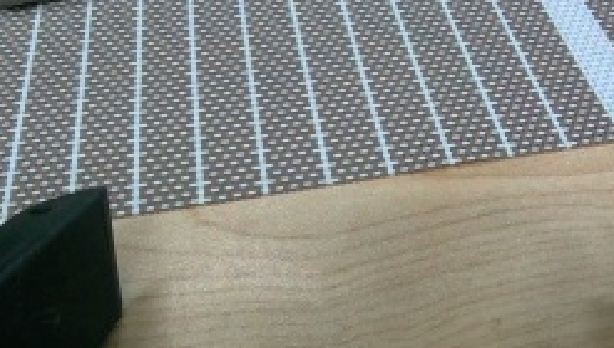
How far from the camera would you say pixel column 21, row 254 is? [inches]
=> 2.5 inches.
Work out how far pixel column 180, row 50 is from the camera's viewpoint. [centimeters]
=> 13.3 centimeters.
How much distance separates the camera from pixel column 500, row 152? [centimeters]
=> 11.2 centimeters.
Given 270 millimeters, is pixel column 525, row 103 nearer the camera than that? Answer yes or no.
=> Yes.
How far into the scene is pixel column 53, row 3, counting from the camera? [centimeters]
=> 14.4 centimeters.
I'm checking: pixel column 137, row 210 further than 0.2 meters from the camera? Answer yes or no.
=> No.
